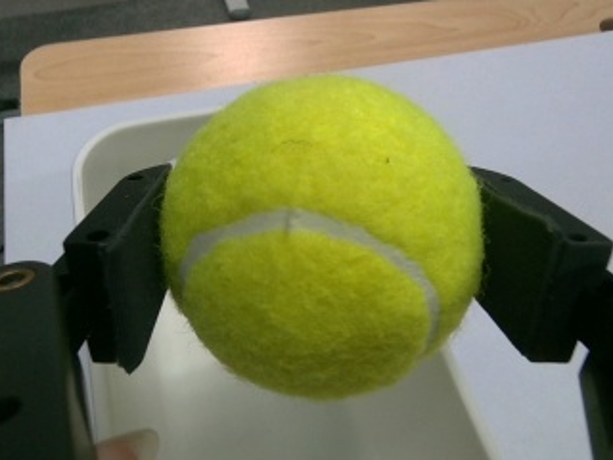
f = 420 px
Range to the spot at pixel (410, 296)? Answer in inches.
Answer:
about 2.9 in
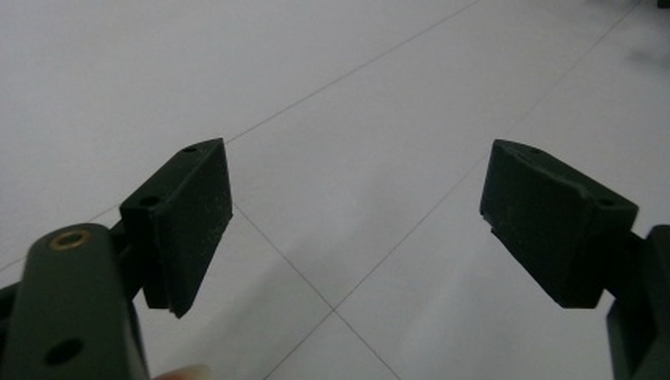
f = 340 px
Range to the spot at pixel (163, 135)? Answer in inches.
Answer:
about 6.5 in
